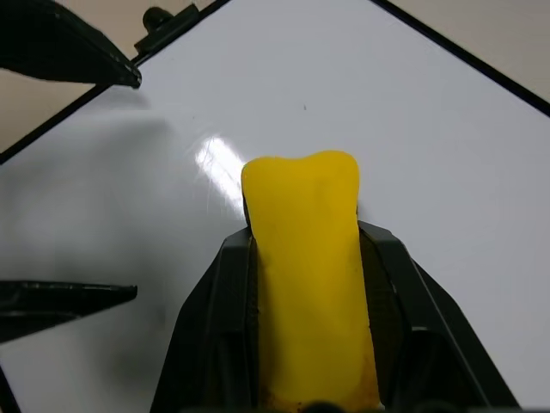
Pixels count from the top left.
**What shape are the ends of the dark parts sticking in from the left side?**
Tapered and pointed

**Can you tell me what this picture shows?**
A yellow object sits between dark gripper parts above a glossy white surface with black edges, with two more dark, pointed parts at the left.

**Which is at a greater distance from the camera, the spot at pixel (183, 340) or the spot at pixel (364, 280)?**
My answer is the spot at pixel (364, 280).

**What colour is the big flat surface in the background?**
It is white, looking slightly greyish in this light.

